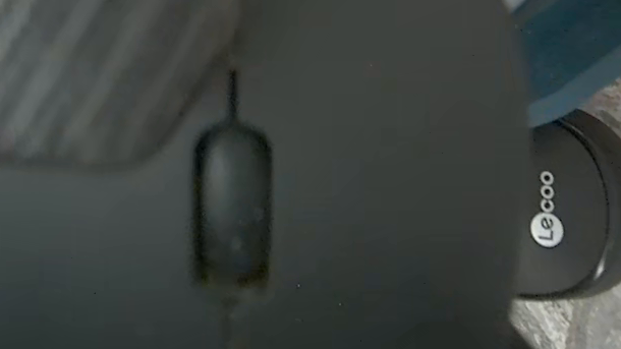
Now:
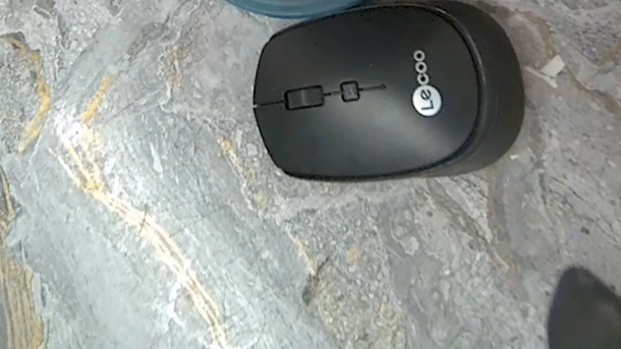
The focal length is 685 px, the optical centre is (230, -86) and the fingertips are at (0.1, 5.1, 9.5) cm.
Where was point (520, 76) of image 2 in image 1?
out of view
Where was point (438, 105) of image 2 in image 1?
[558, 237]
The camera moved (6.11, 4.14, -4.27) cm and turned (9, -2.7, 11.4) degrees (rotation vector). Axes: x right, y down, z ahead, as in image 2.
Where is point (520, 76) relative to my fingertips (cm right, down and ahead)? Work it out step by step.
In image 1: out of view, so can't triangulate
Depth ≈ 24.6 cm
Right of the camera ≈ 10.5 cm
Down from the camera ≈ 5.5 cm
Offset = (right, down, depth) - fingertips = (10.5, 5.5, 24.6) - (0.1, 5.1, 9.5) = (10.4, 0.4, 15.1) cm
Between the fingers? no
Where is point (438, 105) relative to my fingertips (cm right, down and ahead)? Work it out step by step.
In image 1: (558, 237)
Lens distortion: small
With the camera's turn undone = (558, 237) rotated by (-9, 2.7, -11.4) degrees = (705, 305)
Shift in x = 705 - 438 = 267 px
Pixels from centre = 705 - 230 = 475 px
Depth = (focal length × move right - pixels from centre × move ahead) / shift = (685 × 6.11 - 475 × (-4.27)) / 267 = (4185.35 - (-2028.25)) / 267 = 6213.6 / 267 = 23.3 cm
Right of the camera ≈ 7.1 cm
Down from the camera ≈ 6.1 cm
Offset = (right, down, depth) - fingertips = (7.1, 6.1, 23.3) - (0.1, 5.1, 9.5) = (7.0, 1.0, 13.8) cm
Between the fingers? no
